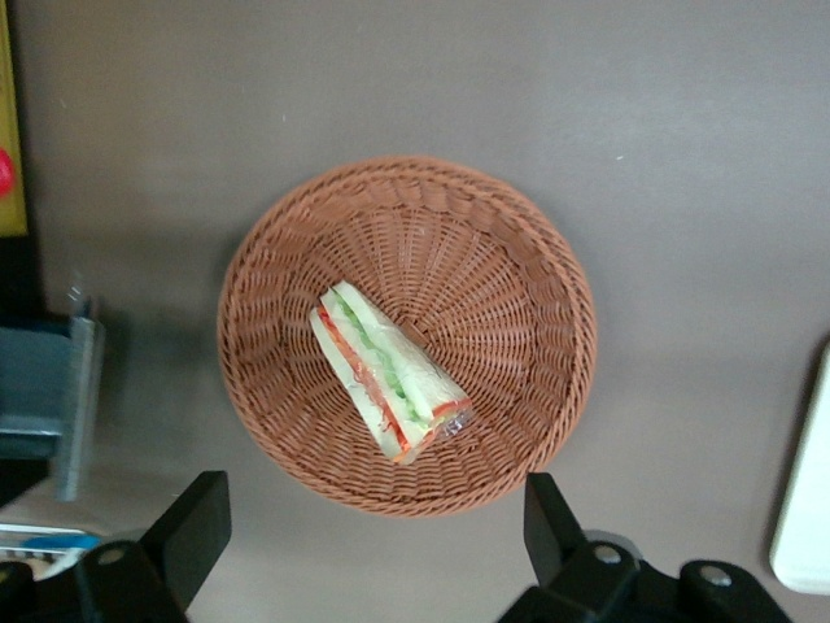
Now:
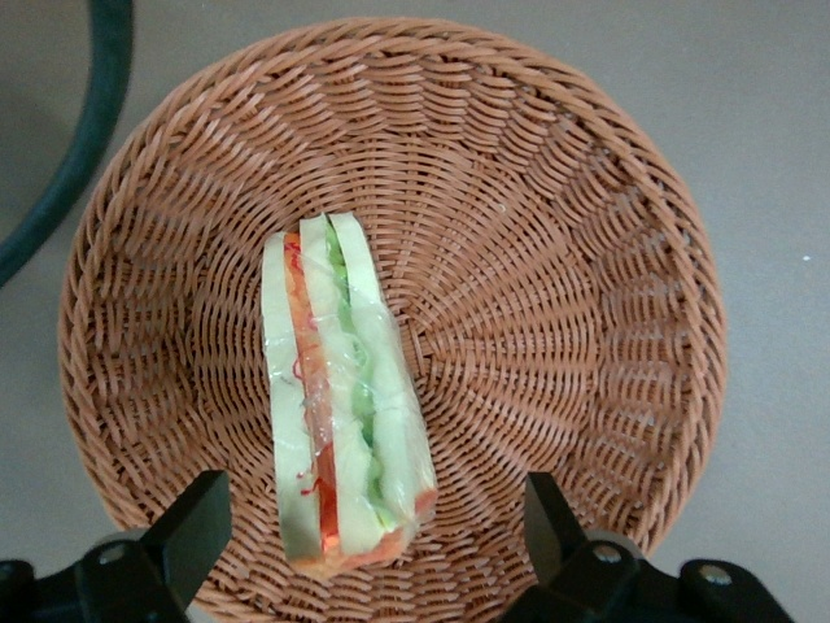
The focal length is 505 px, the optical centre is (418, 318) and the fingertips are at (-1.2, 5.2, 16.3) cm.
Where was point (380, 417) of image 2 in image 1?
[402, 382]
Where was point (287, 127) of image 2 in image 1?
[324, 218]
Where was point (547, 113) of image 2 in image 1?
[469, 197]
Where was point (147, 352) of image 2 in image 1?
[263, 363]
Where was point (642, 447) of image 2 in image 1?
[561, 371]
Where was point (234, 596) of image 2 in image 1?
[366, 496]
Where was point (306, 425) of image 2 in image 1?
[372, 402]
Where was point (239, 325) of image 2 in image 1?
[309, 337]
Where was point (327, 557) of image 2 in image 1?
[407, 452]
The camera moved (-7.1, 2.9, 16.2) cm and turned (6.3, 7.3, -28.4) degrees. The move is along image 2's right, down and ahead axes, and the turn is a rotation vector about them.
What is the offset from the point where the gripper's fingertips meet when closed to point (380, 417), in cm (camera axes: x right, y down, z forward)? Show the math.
Match in image 1: (402, 382)
Lens distortion: small
Without the rotation = (402, 382) rotated by (-6.3, -7.3, 28.4) degrees = (295, 407)
Shift in x = 295 - 380 = -85 px
Pixels from centre = 295 - 418 = -123 px
Depth = (focal length · move right - pixels from centre · move ahead) / shift = (505 · (-7.1) - (-123) · 16.2) / (-85) = (-3585.5 - (-1992.6)) / (-85) = -1592.9 / (-85) = 18.7 cm
Right of the camera = (x - centre x) · depth / focal length = (380 - 418) · 18.7 / 505 = -1.4 cm
Down from the camera = (y - centre y) · depth / focal length = (417 - 318) · 18.7 / 505 = 3.7 cm
Offset = (right, down, depth) - fingertips = (-1.4, 3.7, 18.7) - (-1.2, 5.2, 16.3) = (-0.2, -1.5, 2.4) cm
Between the fingers? no
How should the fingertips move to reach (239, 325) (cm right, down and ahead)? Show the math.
Match in image 1: (309, 337)
Lens distortion: small
Without the rotation = (309, 337) rotated by (-6.3, -7.3, 28.4) degrees = (232, 320)
Shift in x = 232 - 239 = -7 px, too small to triangulate
Depth ≈ 26.3 cm
Right of the camera = (x - centre x) · depth / focal length = (239 - 418) · 26.3 / 505 = -9.3 cm
Down from the camera = (y - centre y) · depth / focal length = (325 - 318) · 26.3 / 505 = 0.4 cm
Offset = (right, down, depth) - fingertips = (-9.3, 0.4, 26.3) - (-1.2, 5.2, 16.3) = (-8.1, -4.8, 10.0) cm
Between the fingers? no
